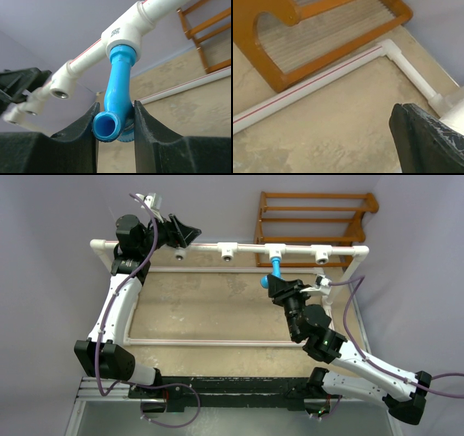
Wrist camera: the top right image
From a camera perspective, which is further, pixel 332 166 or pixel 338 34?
pixel 338 34

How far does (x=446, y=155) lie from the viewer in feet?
0.329

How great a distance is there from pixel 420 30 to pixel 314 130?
0.478m

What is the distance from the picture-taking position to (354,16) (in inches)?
33.41

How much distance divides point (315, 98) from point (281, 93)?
7.6cm

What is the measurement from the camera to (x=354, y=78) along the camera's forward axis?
732 millimetres

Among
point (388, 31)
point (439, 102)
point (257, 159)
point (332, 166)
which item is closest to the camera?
point (257, 159)

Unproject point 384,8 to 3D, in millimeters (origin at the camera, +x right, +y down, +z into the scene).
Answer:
(95, -210, 925)

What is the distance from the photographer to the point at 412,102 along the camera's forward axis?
774mm

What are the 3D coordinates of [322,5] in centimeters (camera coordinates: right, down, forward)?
(-4.4, -13.6, 57.3)

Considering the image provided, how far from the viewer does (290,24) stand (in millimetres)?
532

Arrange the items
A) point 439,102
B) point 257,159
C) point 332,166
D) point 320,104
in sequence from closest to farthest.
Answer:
point 257,159 → point 332,166 → point 320,104 → point 439,102

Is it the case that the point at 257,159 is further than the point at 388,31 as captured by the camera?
No

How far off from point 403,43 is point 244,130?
0.476m

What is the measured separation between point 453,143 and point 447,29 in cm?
84.5

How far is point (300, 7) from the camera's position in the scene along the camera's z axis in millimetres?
530

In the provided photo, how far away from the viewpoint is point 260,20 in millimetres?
702

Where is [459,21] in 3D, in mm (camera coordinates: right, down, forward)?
(278, -165, 872)

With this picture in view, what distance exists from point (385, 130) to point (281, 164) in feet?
0.746

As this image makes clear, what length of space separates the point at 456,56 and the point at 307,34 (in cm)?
40.9

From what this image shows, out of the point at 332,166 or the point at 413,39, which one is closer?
the point at 332,166

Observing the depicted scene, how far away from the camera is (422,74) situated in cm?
84.4

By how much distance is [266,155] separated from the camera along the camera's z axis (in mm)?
558
